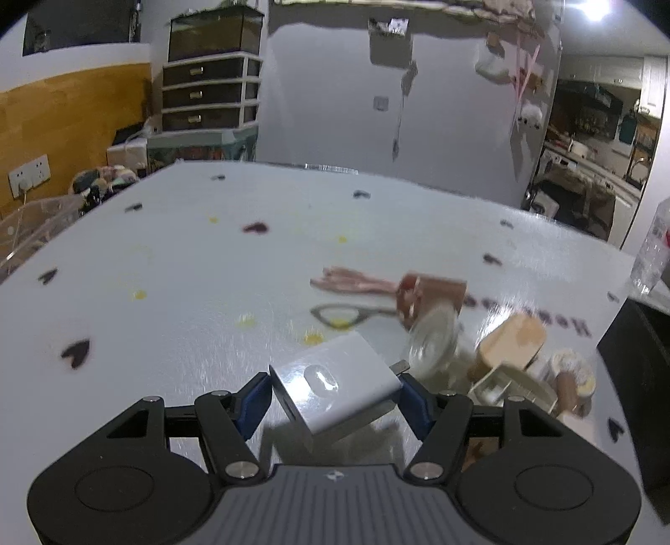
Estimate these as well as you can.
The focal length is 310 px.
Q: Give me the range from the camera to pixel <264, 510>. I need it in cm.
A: 4.8 centimeters
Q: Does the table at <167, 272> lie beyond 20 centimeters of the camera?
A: Yes
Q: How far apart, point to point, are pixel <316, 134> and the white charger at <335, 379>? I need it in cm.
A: 115.6 centimeters
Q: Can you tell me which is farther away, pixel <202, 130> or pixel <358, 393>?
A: Pixel <202, 130>
